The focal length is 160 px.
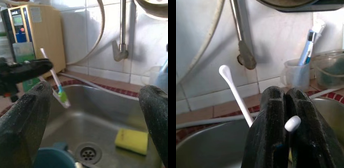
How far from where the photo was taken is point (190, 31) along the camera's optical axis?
36.0 centimetres

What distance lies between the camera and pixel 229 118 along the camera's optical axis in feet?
1.177

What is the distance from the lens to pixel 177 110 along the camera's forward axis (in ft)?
1.333

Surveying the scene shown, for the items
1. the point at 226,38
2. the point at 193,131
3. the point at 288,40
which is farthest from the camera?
the point at 288,40

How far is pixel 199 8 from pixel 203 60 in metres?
0.118

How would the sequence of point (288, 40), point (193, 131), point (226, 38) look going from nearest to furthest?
point (193, 131) → point (226, 38) → point (288, 40)

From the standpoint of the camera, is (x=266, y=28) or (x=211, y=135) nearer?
(x=211, y=135)

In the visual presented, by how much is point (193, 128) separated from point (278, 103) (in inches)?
12.99

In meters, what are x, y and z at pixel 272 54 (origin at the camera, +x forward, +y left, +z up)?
(0.434, -0.035, 0.085)

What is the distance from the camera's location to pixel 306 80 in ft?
1.363

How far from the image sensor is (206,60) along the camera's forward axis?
1.275 ft

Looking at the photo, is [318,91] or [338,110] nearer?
[338,110]

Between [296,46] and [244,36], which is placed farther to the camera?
[296,46]

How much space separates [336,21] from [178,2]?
42.6 centimetres

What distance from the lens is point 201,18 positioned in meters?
0.358

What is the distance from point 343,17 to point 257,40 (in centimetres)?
25.7

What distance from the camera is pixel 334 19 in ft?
1.486

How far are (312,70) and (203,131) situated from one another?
1.025 ft

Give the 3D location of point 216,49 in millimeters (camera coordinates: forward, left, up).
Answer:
(386, 106, 86)

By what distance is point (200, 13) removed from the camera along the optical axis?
13.95 inches

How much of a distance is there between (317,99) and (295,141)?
36.3 centimetres

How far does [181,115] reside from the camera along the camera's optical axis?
40.1 centimetres

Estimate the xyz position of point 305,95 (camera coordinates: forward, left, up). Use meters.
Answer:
(0.084, -0.025, -0.007)
